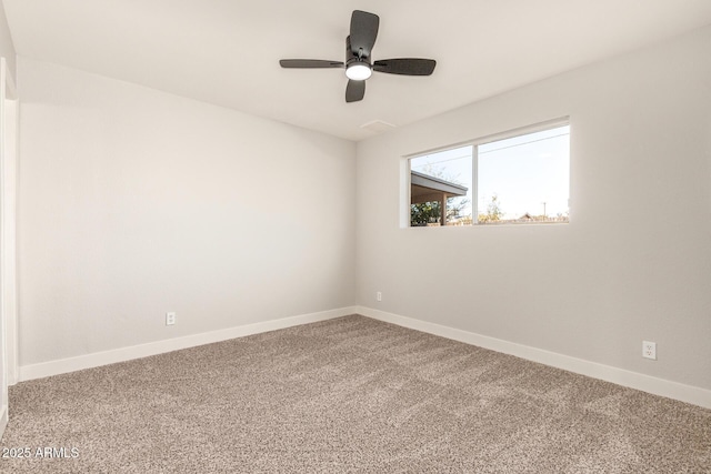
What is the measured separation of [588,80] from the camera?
9.25 ft

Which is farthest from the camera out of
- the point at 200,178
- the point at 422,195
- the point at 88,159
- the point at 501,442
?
the point at 422,195

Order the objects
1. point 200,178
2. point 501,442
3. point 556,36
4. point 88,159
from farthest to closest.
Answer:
point 200,178, point 88,159, point 556,36, point 501,442

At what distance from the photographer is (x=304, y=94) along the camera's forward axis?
3.40m

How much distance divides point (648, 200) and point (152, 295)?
162 inches

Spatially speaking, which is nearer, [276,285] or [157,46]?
[157,46]

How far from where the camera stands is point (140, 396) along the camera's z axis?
2389 mm

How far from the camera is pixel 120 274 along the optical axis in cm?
312

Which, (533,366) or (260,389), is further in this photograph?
(533,366)

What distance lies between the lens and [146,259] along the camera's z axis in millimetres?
3258

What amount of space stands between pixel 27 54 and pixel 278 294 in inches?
118

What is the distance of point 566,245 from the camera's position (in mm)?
2945

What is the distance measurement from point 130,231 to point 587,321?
3913 millimetres

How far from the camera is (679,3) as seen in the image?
2.09m

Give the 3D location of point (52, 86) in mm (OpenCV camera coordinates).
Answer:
(-2389, -1192, 2816)

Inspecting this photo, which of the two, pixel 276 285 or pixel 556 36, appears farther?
pixel 276 285

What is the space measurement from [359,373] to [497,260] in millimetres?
1686

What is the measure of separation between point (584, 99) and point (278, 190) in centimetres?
311

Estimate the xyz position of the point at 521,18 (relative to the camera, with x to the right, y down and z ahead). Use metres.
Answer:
(1.04, -1.37, 2.23)

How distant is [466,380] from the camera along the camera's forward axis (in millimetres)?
2699

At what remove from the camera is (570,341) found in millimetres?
2914

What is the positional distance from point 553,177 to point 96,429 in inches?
146

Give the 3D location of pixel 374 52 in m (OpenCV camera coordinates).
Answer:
(0.14, -1.36, 2.62)
